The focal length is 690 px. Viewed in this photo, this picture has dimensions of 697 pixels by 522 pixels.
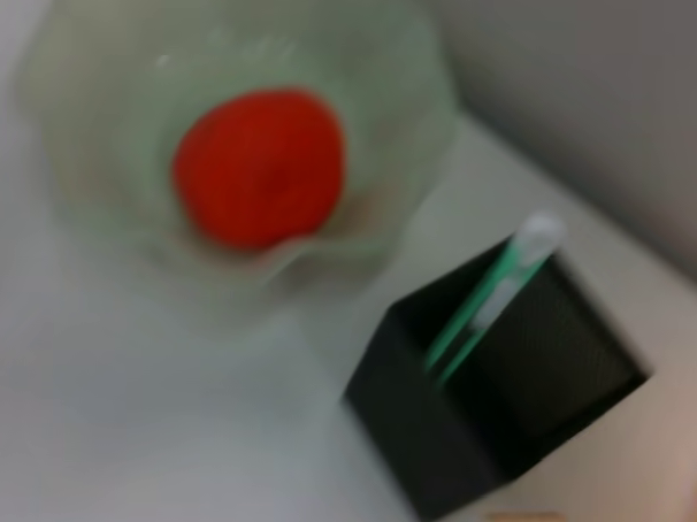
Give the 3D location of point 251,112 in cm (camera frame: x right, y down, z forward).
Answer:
(-4.7, -7.2, 33.9)

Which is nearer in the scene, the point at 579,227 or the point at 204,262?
the point at 204,262

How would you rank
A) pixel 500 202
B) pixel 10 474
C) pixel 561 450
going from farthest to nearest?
1. pixel 500 202
2. pixel 561 450
3. pixel 10 474

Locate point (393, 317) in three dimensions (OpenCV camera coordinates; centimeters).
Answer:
(1.6, 2.0, 25.0)

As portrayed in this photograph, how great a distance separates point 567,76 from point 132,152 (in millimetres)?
243

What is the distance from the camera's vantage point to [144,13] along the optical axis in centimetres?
39.6

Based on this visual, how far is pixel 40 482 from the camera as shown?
30.9 centimetres

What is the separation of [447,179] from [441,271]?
0.06 m

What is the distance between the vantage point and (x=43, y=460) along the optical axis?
31.4cm

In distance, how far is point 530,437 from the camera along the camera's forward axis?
34.0cm

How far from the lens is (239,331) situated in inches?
13.99

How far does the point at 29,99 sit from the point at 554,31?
0.887 ft

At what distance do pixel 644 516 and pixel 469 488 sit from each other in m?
0.14

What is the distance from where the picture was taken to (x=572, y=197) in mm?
428

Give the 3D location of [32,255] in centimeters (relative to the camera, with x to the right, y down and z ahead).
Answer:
(-16.0, -0.3, 35.9)

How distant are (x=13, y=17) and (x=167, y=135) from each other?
129 millimetres

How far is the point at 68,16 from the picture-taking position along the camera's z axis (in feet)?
1.21

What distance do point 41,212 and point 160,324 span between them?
0.09 m

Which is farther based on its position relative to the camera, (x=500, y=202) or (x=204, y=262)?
(x=500, y=202)

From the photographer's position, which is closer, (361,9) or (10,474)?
(10,474)

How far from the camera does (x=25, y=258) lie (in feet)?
1.17

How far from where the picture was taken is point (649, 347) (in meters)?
0.39

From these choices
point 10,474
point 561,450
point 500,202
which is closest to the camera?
point 10,474
